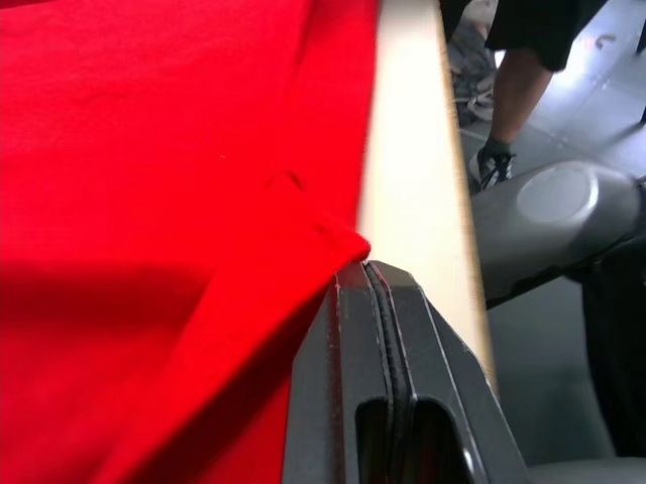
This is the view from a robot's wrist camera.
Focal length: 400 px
Give the depth of the spot at pixel (67, 96) relative to the camera.
Options: 0.41 m | 0.25 m | 0.65 m | 0.16 m
0.16 m
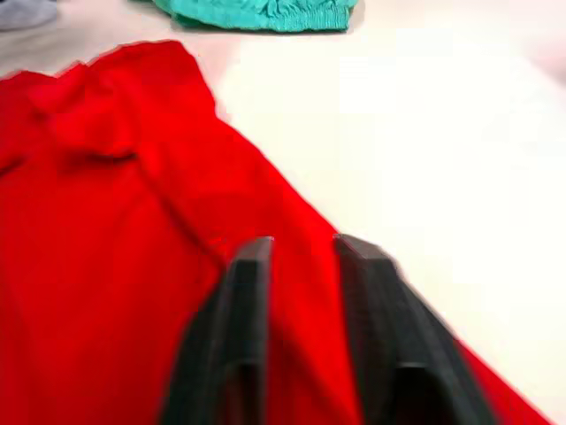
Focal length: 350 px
Give the depth of the spot at pixel (163, 48) relative to the camera.
Options: 0.64 m | 0.07 m | 0.31 m | 0.15 m
0.31 m
